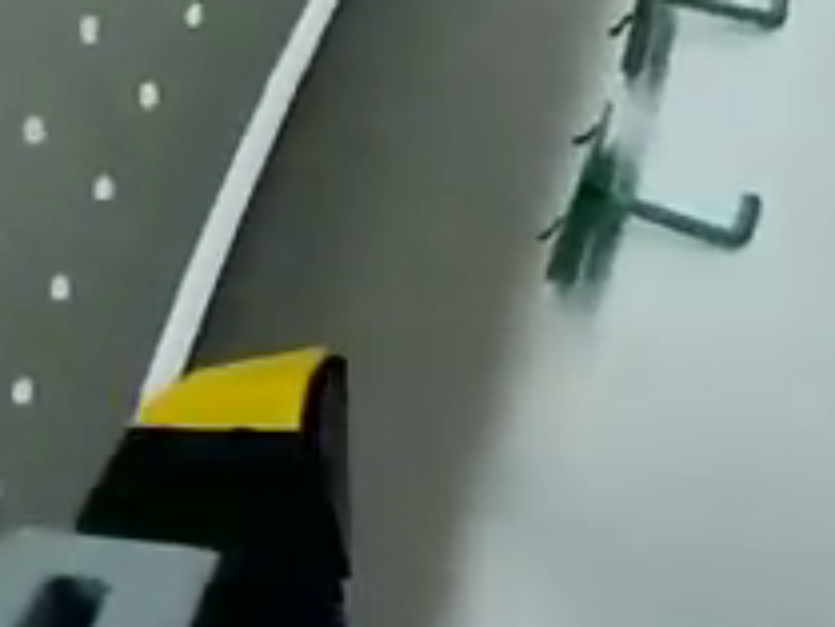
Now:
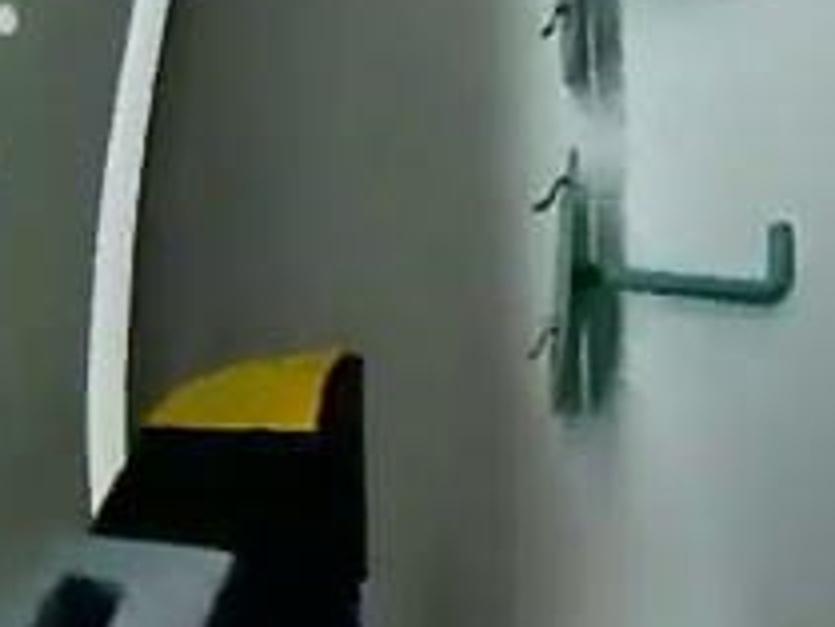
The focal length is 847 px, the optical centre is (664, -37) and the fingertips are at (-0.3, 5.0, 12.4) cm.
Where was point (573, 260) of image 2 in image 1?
[586, 179]
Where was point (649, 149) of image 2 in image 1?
[669, 136]
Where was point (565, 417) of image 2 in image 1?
[556, 294]
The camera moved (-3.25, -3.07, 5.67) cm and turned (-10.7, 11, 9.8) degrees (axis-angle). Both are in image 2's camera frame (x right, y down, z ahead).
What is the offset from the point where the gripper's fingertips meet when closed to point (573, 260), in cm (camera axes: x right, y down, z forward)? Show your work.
In image 1: (586, 179)
Lens distortion: small
Without the rotation = (586, 179) rotated by (10.7, -11, -9.8) degrees = (448, 45)
Shift in y = 45 - 260 = -215 px
Pixels from centre = 45 - (-37) = 82 px
Depth = (focal length * move down - pixels from centre * move ahead) / shift = (847 * (-3.07) - 82 * 5.67) / (-215) = (-2600.29 - 464.94) / (-215) = -3065.23 / (-215) = 14.3 cm
Right of the camera: about -1.6 cm
Down from the camera: about 5.2 cm
Offset = (right, down, depth) - fingertips = (-1.6, 5.2, 14.3) - (-0.3, 5.0, 12.4) = (-1.3, 0.2, 1.9) cm
If I closed now, would that point be between the fingertips? no
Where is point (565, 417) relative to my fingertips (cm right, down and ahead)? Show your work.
In image 1: (556, 294)
Lens distortion: too large to triangulate
Depth: about 13.3 cm
Right of the camera: about -1.7 cm
Down from the camera: about 8.0 cm
Offset = (right, down, depth) - fingertips = (-1.7, 8.0, 13.3) - (-0.3, 5.0, 12.4) = (-1.4, 3.0, 0.9) cm
If I closed now, would that point be between the fingertips? no
